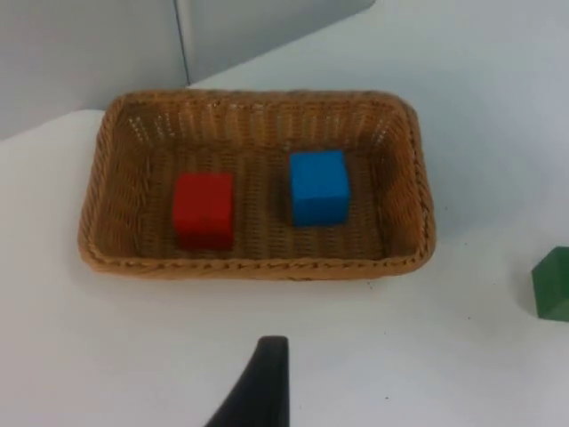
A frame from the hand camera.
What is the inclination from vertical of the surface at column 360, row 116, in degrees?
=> 17 deg
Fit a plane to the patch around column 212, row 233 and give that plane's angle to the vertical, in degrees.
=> 1 deg
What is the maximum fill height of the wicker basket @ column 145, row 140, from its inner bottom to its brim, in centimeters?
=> 6 cm
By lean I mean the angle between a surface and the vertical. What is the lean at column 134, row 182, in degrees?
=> 22 deg
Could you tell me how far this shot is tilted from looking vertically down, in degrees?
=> 32 deg
